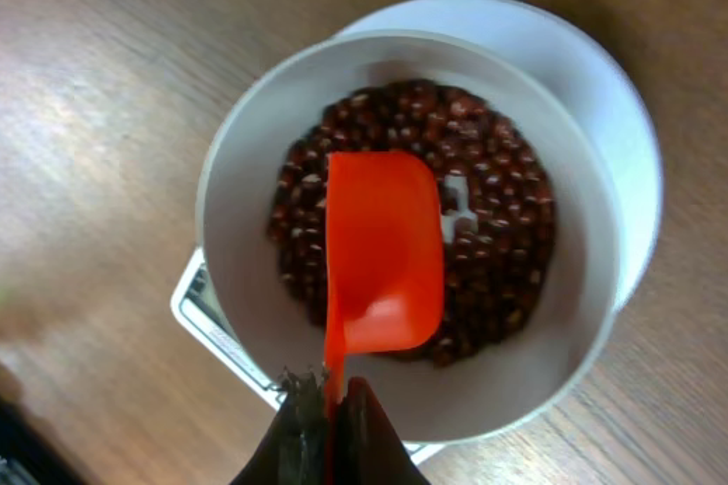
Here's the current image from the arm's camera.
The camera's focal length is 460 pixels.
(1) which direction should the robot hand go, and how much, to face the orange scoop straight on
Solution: 1 centimetre to the right; 3 centimetres up.
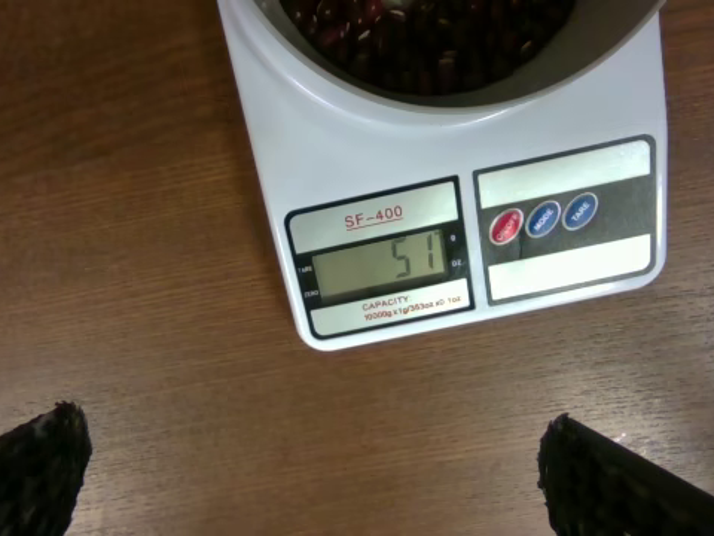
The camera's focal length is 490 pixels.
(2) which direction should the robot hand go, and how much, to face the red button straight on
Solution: 7 centimetres to the right; 1 centimetre up.
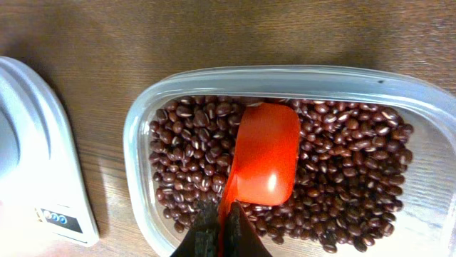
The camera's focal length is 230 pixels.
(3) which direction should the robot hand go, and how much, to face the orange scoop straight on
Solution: 2 centimetres to the right; 1 centimetre up.
